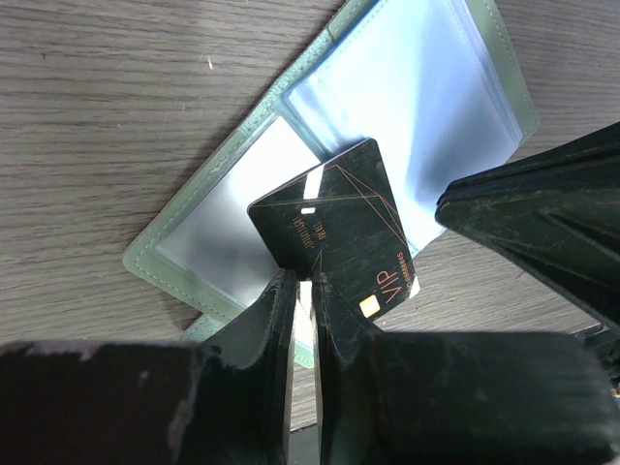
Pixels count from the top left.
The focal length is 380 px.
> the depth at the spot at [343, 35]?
12.7cm
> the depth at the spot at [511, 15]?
15.3cm
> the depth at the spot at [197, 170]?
12.6cm
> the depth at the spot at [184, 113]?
11.7cm
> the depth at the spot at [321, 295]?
11.2cm
